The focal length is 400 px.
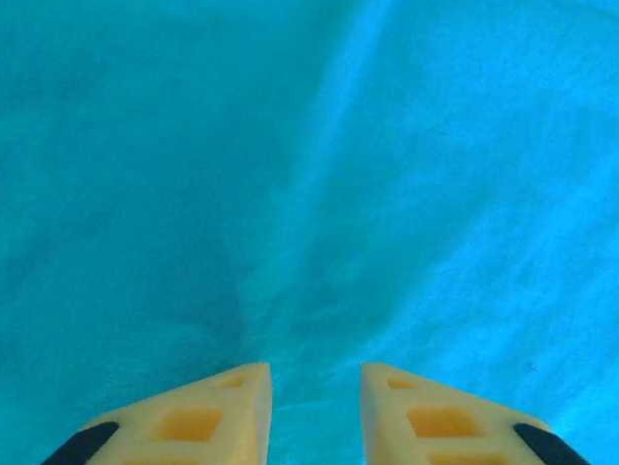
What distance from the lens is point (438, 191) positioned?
0.110 m

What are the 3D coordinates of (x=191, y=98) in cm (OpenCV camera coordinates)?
(-2.7, -3.1, 9.2)

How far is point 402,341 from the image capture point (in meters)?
0.112

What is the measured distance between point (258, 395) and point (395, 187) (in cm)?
6.2

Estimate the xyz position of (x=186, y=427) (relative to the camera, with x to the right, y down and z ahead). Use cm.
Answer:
(-2.2, 3.6, 7.2)

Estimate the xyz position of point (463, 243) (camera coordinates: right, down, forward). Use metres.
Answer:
(0.044, 0.003, 0.114)

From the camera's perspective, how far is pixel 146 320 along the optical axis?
3.72 inches

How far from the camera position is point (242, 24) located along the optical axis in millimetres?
92

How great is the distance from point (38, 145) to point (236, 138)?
1.68 inches

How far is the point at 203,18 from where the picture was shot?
9.0 cm

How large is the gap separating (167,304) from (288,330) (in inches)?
1.21

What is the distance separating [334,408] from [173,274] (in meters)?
0.057

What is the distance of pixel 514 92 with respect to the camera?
0.113 m

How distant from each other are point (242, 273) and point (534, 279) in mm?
89

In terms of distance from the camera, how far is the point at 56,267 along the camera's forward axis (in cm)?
8.9

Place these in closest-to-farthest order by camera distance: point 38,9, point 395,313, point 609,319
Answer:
point 38,9 < point 395,313 < point 609,319

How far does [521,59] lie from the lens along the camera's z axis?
11.2 cm

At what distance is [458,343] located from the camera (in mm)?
117

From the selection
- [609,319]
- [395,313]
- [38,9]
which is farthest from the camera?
[609,319]

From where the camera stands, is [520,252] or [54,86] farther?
[520,252]

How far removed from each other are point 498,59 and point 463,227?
48 millimetres

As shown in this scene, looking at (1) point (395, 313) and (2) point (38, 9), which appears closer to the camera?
(2) point (38, 9)
